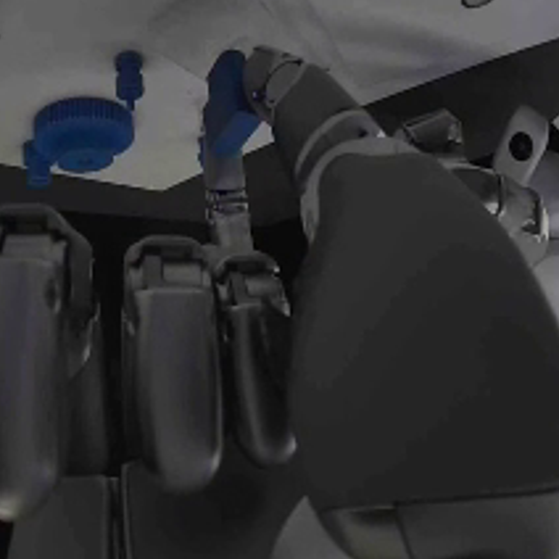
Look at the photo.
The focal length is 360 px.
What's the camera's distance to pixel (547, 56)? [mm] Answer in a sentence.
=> The depth is 216 millimetres.
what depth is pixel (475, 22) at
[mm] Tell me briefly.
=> Roughly 155 millimetres from the viewpoint.
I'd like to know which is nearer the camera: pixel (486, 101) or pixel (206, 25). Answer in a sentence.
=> Pretty sure it's pixel (206, 25).
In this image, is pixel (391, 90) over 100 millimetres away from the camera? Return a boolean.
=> true
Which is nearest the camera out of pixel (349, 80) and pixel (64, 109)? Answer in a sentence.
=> The nearer one is pixel (64, 109).
